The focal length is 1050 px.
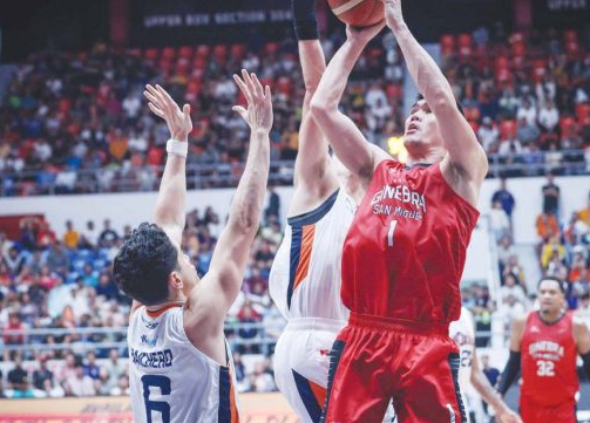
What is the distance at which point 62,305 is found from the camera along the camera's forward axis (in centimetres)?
1802

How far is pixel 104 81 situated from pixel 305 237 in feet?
63.4

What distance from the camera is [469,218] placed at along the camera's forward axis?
4.44 metres

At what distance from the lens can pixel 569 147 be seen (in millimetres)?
20272

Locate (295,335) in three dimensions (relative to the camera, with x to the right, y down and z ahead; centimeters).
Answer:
(0, 61, 512)

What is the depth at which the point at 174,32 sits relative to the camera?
25.0 metres

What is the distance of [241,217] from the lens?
158 inches

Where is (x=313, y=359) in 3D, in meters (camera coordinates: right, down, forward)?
(0.09, 0.71, 5.01)

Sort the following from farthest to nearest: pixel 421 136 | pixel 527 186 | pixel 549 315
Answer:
pixel 527 186 → pixel 549 315 → pixel 421 136

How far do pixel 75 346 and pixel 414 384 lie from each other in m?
12.0

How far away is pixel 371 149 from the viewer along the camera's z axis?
15.4 ft

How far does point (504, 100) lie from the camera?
21591mm

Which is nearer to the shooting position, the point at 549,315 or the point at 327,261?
the point at 327,261

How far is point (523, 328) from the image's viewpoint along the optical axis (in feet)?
29.3

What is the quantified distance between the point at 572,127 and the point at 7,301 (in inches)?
439

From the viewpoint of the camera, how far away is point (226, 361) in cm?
401

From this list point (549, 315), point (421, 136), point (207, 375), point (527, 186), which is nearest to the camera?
point (207, 375)

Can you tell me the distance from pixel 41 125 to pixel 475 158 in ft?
63.5

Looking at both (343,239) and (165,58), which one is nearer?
(343,239)

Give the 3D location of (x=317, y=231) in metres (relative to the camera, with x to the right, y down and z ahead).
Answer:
(0.11, 0.10, 5.17)

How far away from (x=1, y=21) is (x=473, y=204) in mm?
21025

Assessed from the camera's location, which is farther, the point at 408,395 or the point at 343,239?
the point at 343,239

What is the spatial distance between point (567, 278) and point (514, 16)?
9204 millimetres
